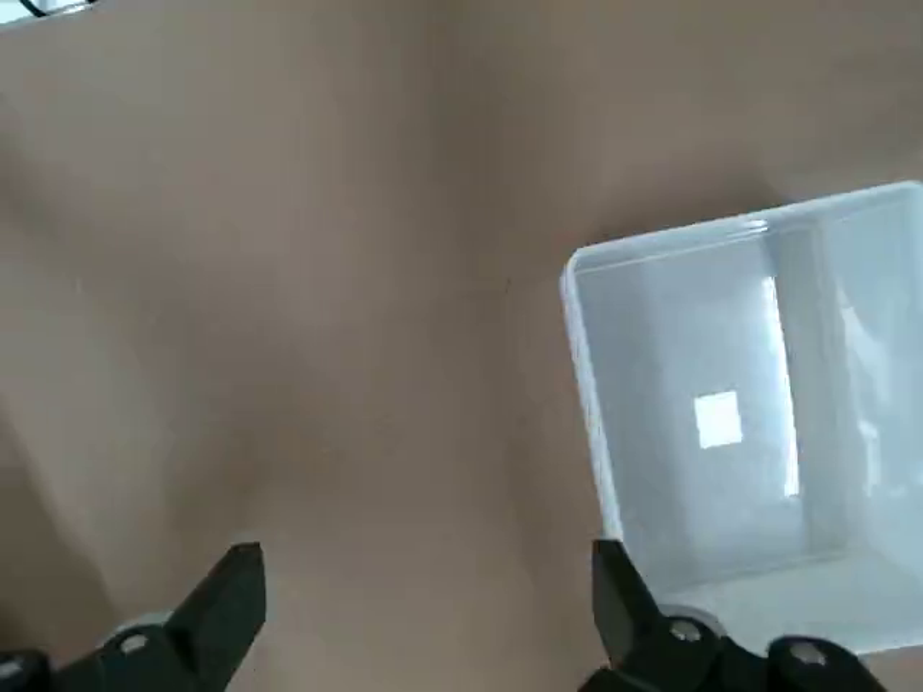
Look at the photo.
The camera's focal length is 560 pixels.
- Planning a pinch grasp: is the white label at <717, 418> narrower than the 2 centimetres finger gap?
- no
- How far into the scene is the white label at <717, 418>, counting from the camera in cm? Round it. Write numbers in words.
- forty-eight centimetres
